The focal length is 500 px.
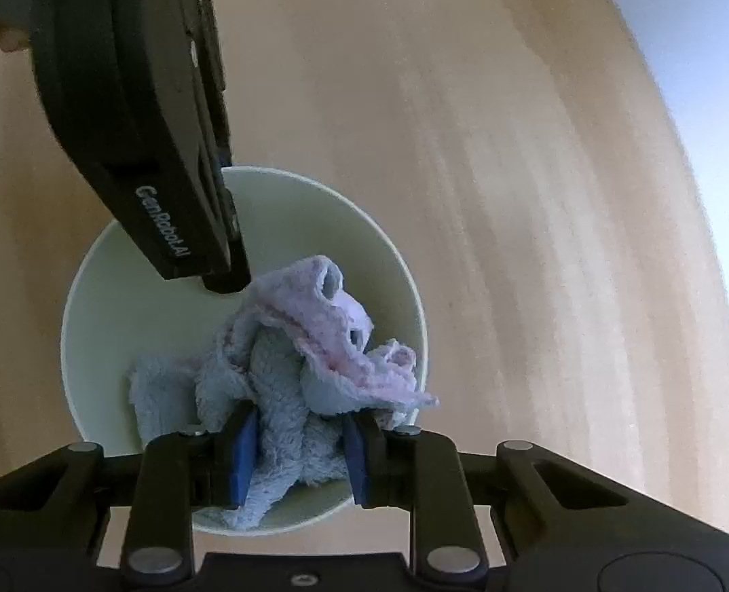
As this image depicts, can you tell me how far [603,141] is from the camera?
1.414 ft

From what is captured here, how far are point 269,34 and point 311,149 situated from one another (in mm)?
101

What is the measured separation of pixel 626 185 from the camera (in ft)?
1.41

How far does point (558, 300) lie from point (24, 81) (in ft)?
1.41

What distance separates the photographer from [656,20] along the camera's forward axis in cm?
38.6

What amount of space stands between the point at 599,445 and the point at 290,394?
0.35 m

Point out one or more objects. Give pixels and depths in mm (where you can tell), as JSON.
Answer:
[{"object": "cloth", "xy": [284, 368], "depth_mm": 121}, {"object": "bowl", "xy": [107, 315]}]

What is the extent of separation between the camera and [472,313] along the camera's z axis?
13.94 inches

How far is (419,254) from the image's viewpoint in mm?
348

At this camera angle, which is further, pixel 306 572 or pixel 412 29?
pixel 412 29

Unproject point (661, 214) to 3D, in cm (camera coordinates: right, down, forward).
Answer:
(29.8, -7.9, 43.8)

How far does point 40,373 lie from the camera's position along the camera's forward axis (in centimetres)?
25.0

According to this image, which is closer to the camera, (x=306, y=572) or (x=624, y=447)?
(x=306, y=572)

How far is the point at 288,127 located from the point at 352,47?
9.2 cm

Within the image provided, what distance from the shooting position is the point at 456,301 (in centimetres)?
35.1

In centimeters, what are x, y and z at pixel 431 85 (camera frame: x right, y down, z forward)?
(5.6, -16.6, 37.7)

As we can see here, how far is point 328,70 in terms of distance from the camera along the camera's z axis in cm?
35.0

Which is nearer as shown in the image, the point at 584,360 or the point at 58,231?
the point at 58,231
